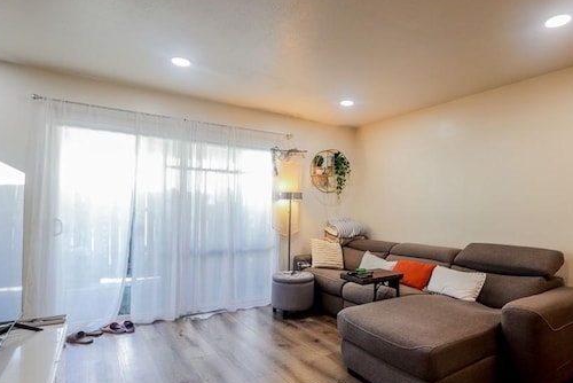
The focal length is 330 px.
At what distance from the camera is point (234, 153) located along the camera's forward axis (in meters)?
4.21

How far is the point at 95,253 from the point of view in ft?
11.4

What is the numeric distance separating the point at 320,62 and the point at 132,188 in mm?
2312

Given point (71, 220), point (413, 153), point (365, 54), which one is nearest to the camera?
point (365, 54)

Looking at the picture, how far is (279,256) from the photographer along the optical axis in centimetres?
451

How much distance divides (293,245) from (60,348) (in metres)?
2.97

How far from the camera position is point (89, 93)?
360cm

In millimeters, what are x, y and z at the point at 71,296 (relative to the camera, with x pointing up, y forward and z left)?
(-1012, 3382, 2036)

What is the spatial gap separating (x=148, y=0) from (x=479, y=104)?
3.23 meters

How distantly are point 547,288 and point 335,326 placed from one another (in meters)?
2.03

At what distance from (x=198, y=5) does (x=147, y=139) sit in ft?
6.36

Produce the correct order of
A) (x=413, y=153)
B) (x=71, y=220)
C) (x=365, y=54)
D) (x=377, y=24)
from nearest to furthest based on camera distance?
(x=377, y=24)
(x=365, y=54)
(x=71, y=220)
(x=413, y=153)

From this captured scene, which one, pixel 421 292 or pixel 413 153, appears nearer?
pixel 421 292

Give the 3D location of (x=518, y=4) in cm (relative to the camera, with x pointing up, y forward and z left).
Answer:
(114, 194, -142)

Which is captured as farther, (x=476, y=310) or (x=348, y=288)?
(x=348, y=288)

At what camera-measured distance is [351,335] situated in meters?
2.41

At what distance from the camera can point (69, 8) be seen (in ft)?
7.63

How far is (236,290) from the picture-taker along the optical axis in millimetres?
4178

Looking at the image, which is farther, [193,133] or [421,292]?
[193,133]

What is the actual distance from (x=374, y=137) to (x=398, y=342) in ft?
11.3

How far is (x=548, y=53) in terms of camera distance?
8.28 ft

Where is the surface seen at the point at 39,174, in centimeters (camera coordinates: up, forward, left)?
(15, 331, 225)

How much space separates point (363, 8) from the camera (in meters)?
2.09
